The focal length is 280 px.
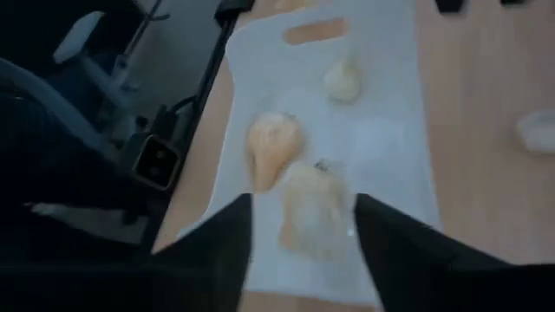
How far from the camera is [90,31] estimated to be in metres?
0.908

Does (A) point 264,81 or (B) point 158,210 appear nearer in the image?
(A) point 264,81

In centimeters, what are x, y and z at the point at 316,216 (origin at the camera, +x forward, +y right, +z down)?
(20.2, 2.6, 4.2)

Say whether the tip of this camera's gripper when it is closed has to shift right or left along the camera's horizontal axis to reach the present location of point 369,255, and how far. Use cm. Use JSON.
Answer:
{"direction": "right", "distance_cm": 1.9}

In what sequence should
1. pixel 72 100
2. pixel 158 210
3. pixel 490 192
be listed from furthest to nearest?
pixel 72 100
pixel 158 210
pixel 490 192

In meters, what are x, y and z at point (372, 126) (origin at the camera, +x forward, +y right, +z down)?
(0.236, 0.077, -0.026)

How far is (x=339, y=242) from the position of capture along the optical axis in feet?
0.666

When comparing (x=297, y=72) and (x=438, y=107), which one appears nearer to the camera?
(x=438, y=107)

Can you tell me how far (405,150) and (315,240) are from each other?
0.099m

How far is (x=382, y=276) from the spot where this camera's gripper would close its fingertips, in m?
0.037

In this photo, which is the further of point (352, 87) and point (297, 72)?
point (297, 72)

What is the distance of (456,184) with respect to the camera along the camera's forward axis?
195 millimetres

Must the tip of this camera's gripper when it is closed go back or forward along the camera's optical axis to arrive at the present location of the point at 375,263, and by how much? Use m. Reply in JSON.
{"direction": "back", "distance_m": 0.021}

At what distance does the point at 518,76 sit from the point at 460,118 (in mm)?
54

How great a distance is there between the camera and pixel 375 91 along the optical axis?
243mm

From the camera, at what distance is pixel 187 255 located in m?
0.061

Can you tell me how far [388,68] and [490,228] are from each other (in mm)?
138

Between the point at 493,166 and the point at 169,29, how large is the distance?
2.207 metres

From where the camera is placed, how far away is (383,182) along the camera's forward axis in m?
0.213

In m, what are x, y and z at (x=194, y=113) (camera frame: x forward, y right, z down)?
(0.324, -0.099, -0.052)

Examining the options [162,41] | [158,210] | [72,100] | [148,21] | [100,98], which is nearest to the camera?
[158,210]

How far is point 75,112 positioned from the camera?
881 millimetres

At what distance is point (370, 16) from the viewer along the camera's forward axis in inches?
7.87

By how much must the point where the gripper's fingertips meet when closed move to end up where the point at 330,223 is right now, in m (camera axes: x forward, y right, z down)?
(0.099, 0.027, 0.030)

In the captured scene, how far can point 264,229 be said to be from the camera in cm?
22.8

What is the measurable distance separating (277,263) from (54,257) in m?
0.677

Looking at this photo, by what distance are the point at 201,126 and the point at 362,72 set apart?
0.180 metres
